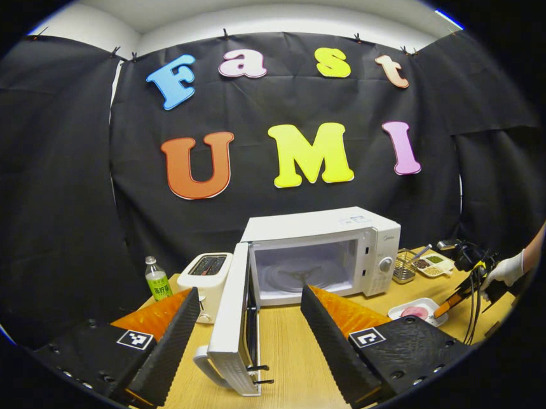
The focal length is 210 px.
From the viewpoint, the microwave @ (x=320, y=257) is farther than the swung-out door @ (x=231, y=320) by approximately 48.7 cm.
The distance of the surface at (x=233, y=175) from the microwave @ (x=320, y=257) is about 46.8 cm.
The surface at (x=391, y=207) and the swung-out door @ (x=231, y=320) are 88.2 cm apart.
